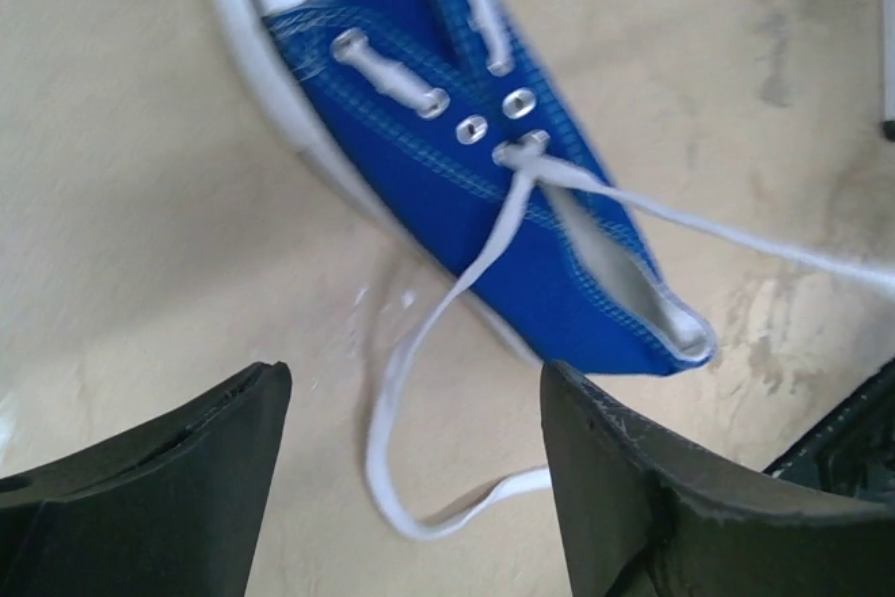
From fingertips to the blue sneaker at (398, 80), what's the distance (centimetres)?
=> My estimate: 10.1 cm.
